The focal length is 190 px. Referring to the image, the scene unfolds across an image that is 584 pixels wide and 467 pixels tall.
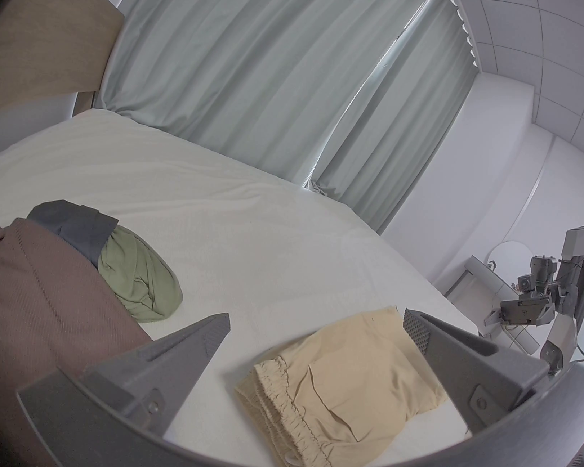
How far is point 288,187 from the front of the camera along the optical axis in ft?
3.757

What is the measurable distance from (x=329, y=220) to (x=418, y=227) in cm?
152.8

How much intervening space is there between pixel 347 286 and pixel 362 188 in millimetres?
1425

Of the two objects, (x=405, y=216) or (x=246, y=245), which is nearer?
(x=246, y=245)

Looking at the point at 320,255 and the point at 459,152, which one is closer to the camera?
the point at 320,255

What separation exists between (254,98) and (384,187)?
1.491 m

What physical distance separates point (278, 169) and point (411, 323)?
4.211 ft

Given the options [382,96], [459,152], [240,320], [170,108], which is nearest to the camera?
[240,320]

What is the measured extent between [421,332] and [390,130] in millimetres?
1782

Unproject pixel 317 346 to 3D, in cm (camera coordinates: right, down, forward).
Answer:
(3.0, 14.8, 22.3)

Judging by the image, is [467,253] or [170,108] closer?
[170,108]

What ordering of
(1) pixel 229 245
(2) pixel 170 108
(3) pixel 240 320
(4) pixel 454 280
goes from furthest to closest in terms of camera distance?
1. (4) pixel 454 280
2. (2) pixel 170 108
3. (1) pixel 229 245
4. (3) pixel 240 320

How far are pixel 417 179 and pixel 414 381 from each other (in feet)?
7.365

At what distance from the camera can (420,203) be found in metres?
1.844

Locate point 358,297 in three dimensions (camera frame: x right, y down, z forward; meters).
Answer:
(0.177, 0.176, 0.477)

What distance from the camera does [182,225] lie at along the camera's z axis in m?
0.369

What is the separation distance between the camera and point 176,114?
2.551ft

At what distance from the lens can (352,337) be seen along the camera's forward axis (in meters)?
0.300

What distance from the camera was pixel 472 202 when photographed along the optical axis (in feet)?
4.699

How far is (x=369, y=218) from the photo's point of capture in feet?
6.377

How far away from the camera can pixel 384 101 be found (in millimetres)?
1117

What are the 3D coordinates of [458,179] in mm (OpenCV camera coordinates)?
(1823, -580, 1524)

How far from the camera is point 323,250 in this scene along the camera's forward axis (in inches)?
24.59
